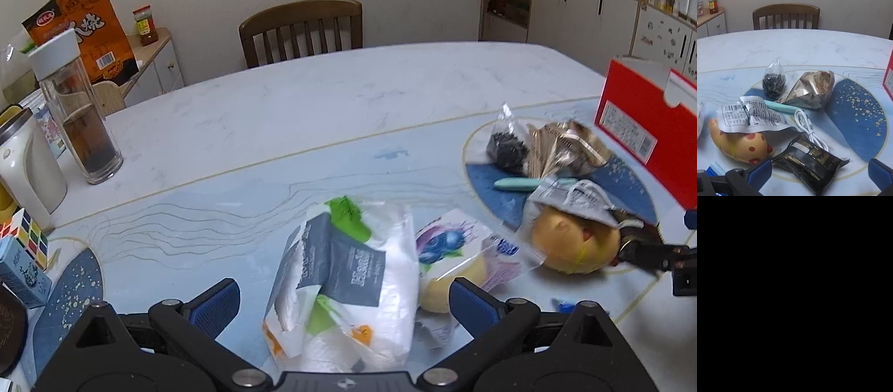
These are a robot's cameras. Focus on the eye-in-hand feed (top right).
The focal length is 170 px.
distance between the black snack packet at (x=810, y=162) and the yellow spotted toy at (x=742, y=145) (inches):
2.8
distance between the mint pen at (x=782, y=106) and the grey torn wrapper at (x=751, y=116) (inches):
3.1
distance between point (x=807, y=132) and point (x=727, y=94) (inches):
7.0
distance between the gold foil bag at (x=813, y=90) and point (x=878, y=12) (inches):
48.8
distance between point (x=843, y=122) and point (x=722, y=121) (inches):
6.6
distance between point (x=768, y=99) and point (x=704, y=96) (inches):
5.3
